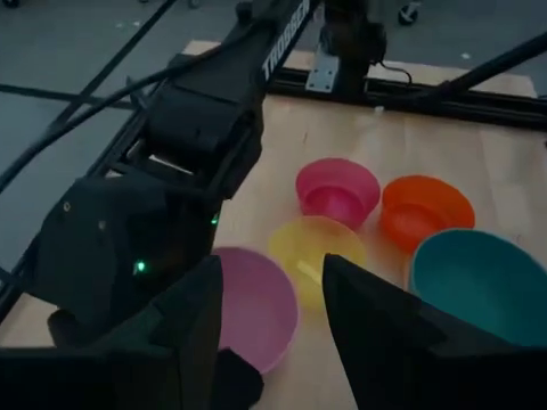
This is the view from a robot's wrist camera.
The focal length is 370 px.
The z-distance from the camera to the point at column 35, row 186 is 1.61 metres.
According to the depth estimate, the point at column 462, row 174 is 0.63 metres from the camera.
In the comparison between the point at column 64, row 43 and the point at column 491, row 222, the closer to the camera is the point at column 491, row 222.
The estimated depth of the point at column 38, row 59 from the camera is 2.37 metres.
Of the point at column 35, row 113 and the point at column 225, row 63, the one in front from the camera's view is the point at column 225, row 63.
